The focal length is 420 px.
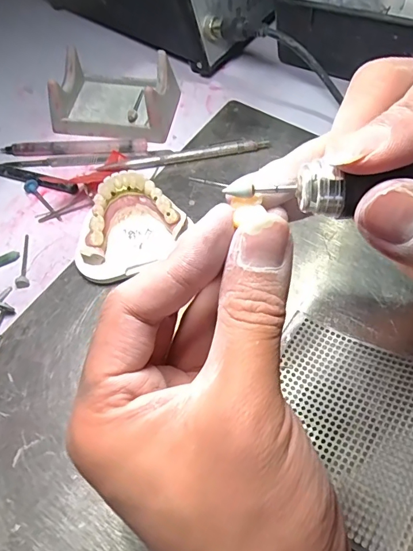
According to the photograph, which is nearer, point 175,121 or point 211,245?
point 211,245

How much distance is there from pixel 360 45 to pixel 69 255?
0.924 ft

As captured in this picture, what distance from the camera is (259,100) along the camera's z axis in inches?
14.59

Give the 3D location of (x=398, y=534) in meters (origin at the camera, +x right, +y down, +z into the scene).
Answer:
(0.077, 0.105, 0.170)

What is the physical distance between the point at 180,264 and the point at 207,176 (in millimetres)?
218

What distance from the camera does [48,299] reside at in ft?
0.932

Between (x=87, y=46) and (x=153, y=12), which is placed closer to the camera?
(x=153, y=12)

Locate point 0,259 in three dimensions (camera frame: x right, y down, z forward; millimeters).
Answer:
(-146, -11, 298)

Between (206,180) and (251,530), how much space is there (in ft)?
0.857

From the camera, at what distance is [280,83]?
382mm

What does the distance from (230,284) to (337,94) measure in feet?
0.886

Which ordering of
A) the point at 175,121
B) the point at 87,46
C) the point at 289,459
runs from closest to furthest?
the point at 289,459 → the point at 175,121 → the point at 87,46

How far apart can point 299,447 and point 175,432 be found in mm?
35

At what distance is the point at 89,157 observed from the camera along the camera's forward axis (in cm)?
34.7

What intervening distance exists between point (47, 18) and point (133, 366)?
1.525 ft

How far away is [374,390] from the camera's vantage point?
0.724 ft

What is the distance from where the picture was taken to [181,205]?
318 millimetres

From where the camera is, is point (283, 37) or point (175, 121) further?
point (175, 121)

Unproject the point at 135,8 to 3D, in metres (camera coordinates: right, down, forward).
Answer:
(-0.064, -0.239, 0.376)

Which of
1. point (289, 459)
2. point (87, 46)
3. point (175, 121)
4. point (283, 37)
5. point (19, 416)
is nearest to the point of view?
point (289, 459)

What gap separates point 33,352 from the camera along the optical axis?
0.873 ft

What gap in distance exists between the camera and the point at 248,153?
33.6 cm

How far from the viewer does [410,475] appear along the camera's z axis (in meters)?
0.184
